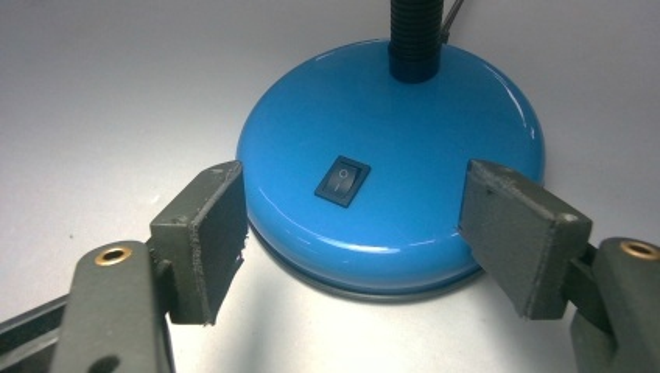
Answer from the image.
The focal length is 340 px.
Input: Is pixel 112,181 farther from the camera than pixel 425,25, or is it the other way around?
Output: pixel 112,181
Input: Is the black rocker switch @ 343,181 farther from the camera than pixel 218,109, or is it the other way around?
Output: pixel 218,109
Input: Is pixel 61,294 farther from the camera than pixel 374,341, or is it the other way around?
Output: pixel 61,294
Input: Is pixel 368,350 farther from the camera than pixel 601,92, or is it the other way around?
Output: pixel 601,92
Input: Distance of the black rocker switch @ 343,181 relative to pixel 112,181? (Unit: centimeters)
Output: 14.0
Input: Calculate the distance from pixel 61,294 to pixel 425,25. (Unit: centimeters)
Output: 20.3
Input: How far do you reckon pixel 374,341 is from pixel 601,92? (Unit: centimeters)
Output: 17.1
